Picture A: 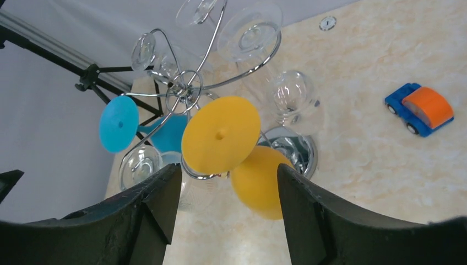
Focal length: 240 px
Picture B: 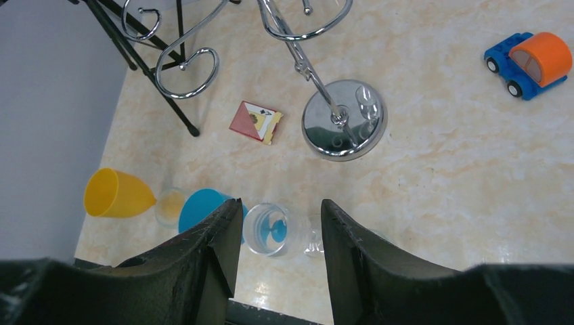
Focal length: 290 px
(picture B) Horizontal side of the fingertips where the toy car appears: right
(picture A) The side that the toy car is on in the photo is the right.
